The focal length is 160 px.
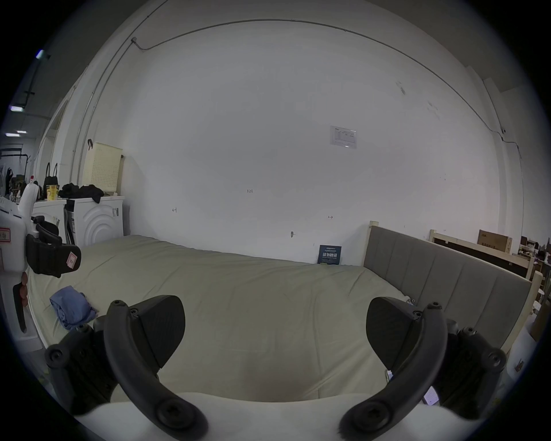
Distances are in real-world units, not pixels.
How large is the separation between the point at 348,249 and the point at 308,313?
800 millimetres

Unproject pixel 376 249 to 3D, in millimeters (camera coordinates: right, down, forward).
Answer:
(681, 191, 952)

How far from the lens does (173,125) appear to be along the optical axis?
3.702 feet

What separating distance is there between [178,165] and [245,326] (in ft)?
4.25

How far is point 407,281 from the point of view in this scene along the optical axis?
589mm

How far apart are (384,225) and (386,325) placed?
1.39m

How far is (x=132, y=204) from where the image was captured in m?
1.22

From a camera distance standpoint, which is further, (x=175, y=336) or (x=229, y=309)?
(x=229, y=309)

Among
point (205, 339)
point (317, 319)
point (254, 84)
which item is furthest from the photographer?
point (254, 84)

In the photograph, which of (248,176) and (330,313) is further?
(248,176)

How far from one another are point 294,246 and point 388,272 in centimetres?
68.2

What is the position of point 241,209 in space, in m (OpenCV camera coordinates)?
(-0.256, -0.086, 1.191)

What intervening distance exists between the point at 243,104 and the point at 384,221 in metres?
1.50

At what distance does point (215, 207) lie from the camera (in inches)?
46.99

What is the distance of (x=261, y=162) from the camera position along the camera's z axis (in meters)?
1.15

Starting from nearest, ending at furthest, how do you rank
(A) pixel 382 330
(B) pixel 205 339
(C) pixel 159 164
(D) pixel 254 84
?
(A) pixel 382 330
(B) pixel 205 339
(D) pixel 254 84
(C) pixel 159 164

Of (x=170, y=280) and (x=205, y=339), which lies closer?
(x=205, y=339)

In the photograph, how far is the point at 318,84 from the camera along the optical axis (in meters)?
1.04

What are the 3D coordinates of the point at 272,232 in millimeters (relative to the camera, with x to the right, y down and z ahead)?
(-22, 91, 1203)

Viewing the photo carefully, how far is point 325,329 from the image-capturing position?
0.45 meters

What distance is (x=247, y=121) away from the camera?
1.11 m

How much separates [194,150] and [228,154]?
30.7cm

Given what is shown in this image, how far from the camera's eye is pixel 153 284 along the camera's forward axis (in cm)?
55.0
